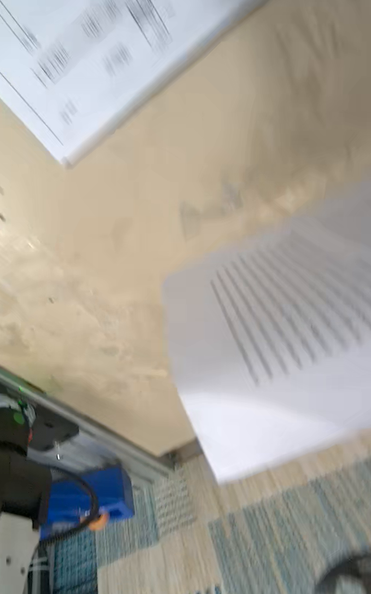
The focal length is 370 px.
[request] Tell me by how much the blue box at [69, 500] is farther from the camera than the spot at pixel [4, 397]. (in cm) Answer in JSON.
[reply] {"result_cm": 10.3}
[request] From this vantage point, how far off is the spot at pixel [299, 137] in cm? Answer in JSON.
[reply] {"result_cm": 33.0}
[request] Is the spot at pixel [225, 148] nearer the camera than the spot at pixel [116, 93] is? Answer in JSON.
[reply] {"result": false}
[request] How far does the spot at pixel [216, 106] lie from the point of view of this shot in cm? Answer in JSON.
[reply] {"result_cm": 30.1}
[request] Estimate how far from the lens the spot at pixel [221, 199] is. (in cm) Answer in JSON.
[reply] {"result_cm": 34.4}
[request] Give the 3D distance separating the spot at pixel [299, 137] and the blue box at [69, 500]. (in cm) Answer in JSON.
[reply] {"result_cm": 53.3}
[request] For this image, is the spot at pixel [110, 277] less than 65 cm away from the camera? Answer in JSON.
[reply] {"result": true}
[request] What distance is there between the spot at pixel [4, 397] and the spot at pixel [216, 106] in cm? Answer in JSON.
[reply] {"result_cm": 35.2}
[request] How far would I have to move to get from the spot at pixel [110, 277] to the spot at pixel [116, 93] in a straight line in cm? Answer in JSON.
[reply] {"result_cm": 14.9}
